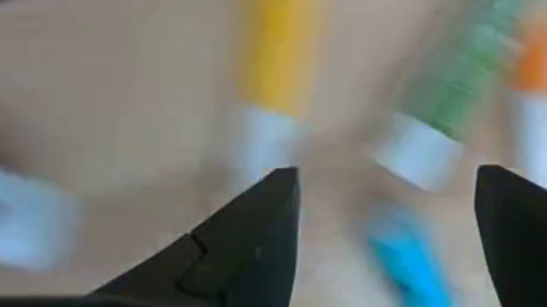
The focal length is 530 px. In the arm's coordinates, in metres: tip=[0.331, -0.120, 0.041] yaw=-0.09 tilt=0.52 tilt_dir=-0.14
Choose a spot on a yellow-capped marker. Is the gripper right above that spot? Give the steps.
Yellow-capped marker: pixel (271, 66)
Spot straight below the gripper: (294, 115)
Error right in the image ≈ -0.008 m
Error up in the image ≈ 0.016 m
Image right, in the arm's axes = (cos(yaw), sin(yaw)) = (cos(-0.09), sin(-0.09)) = (0.996, -0.090)
Image up, in the arm's axes = (-sin(yaw), cos(yaw)) = (0.090, 0.996)
Move = error right * image right + error up * image up = -0.008 * (0.996, -0.090) + 0.016 * (0.090, 0.996) = (-0.007, 0.017) m
New position = tip + move = (0.331, -0.120) + (-0.007, 0.017) = (0.324, -0.103) m
Length of the move = sqrt((-0.007)^2 + 0.017^2) = 0.018 m
Lined up (within 0.02 m)? 0.018 < 0.02, so yes
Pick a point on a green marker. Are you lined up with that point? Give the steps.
Green marker: pixel (497, 33)
Spot straight below the gripper: (294, 115)
Error right in the image ≈ 0.062 m
Error up in the image ≈ 0.019 m
Image right, in the arm's axes = (cos(yaw), sin(yaw)) = (cos(-0.09), sin(-0.09)) = (0.996, -0.090)
Image up, in the arm's axes = (-sin(yaw), cos(yaw)) = (0.090, 0.996)
Move = error right * image right + error up * image up = 0.062 * (0.996, -0.090) + 0.019 * (0.090, 0.996) = (0.063, 0.013) m
New position = tip + move = (0.331, -0.120) + (0.063, 0.013) = (0.394, -0.107) m
Length of the move = sqrt(0.063^2 + 0.013^2) = 0.064 m
Lined up (within 0.02 m)? 0.064 >= 0.02, so no
